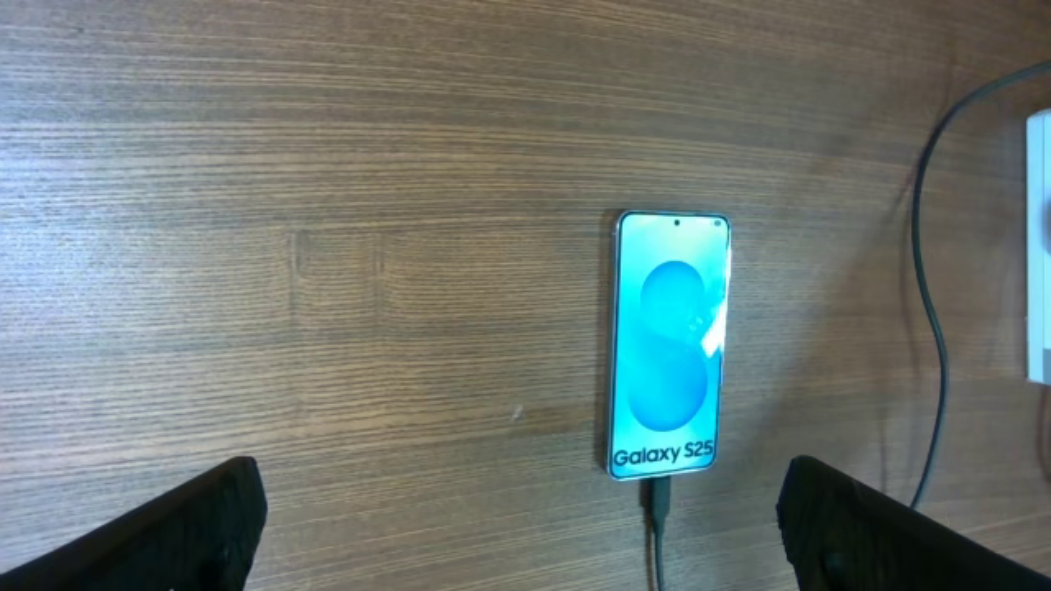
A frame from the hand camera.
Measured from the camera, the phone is 0.287 metres away.
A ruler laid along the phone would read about 0.146 metres.
